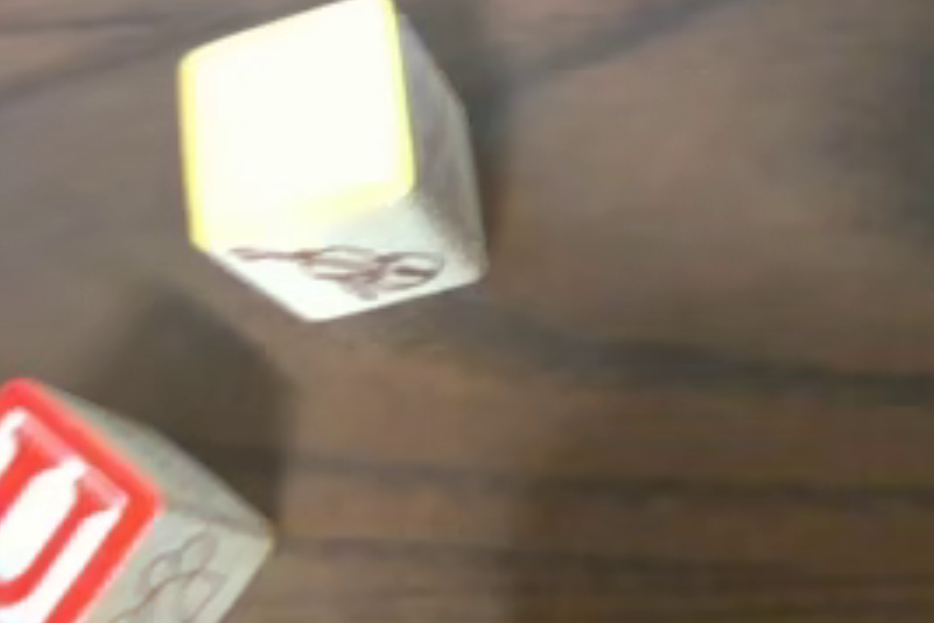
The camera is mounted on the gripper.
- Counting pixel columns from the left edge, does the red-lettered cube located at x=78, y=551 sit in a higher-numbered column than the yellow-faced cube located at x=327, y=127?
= no
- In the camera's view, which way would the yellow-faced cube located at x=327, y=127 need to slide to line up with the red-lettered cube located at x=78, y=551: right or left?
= left
